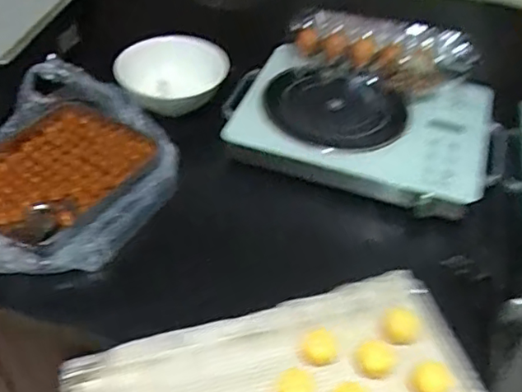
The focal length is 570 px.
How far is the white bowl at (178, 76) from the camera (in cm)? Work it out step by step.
Endpoints: (112, 70), (230, 70)
True size: about 19.9 cm
Size in pixels = 230 - 112 = 118 px
Depth = focal length * true size / size in pixels = 570 * 19.9 / 118 = 96.1 cm
